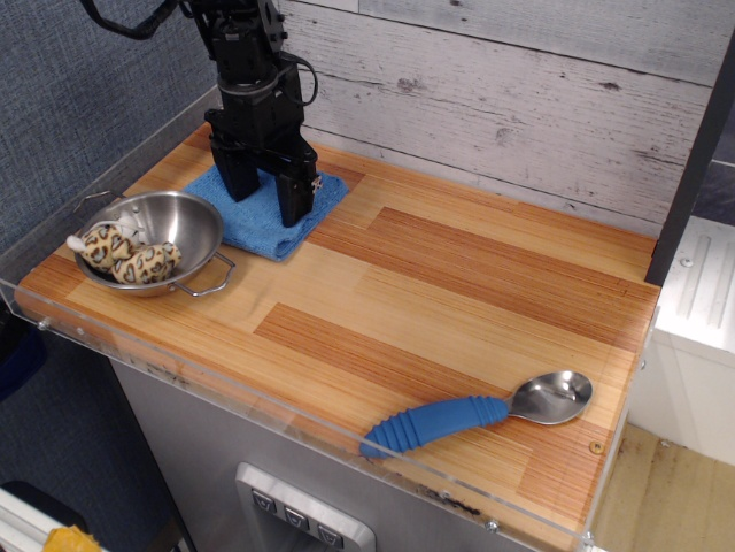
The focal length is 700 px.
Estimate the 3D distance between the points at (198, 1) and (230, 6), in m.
0.019
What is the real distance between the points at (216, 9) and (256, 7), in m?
0.024
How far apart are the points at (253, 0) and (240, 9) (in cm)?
0.9
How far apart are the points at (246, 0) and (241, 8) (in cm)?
0.8
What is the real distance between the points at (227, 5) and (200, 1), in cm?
1.6
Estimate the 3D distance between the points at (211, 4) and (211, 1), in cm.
0.5
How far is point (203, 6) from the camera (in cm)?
40.9
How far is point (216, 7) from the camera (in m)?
0.405
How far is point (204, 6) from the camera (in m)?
0.403
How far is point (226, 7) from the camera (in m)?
0.404
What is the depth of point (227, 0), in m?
0.388
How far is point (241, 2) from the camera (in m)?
0.393
